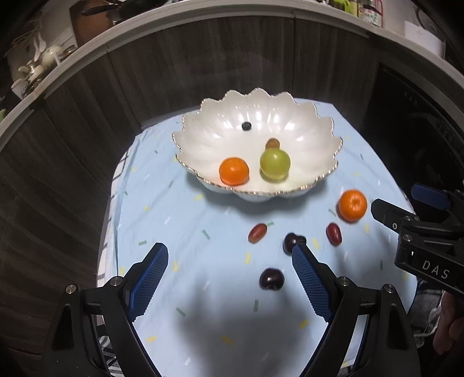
<question>Along the camera axes (x right, y down, z forward), how far is the green grape from the camera in each direction? Give signed values in metres.</question>
<answer>(0.066, -0.052, 0.253)</answer>
